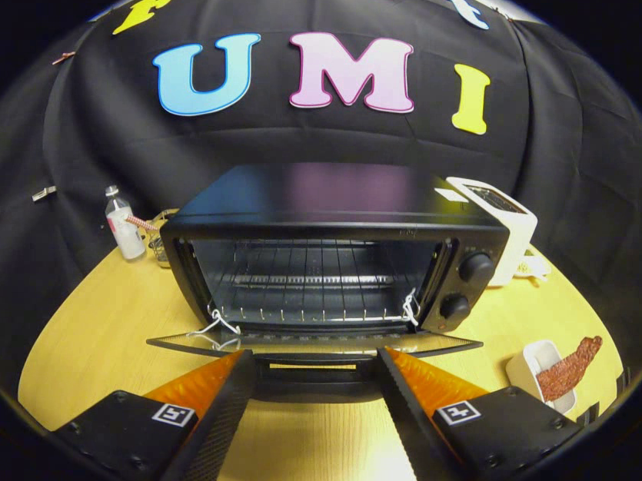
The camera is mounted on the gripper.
How far is the toaster oven door located at (315, 344) from where the picture was taken? Reply in plain English.
The picture puts the toaster oven door located at (315, 344) at a depth of 11.1 inches.

Give me the range from the camera to the white toaster located at (507, 220). Reply in plain English.
From the viewpoint of this photo, the white toaster located at (507, 220) is 12.3 inches away.

distance camera the spot at (186, 205)
Reply in plain English.
Looking through the camera, the spot at (186, 205) is about 8.8 inches away.

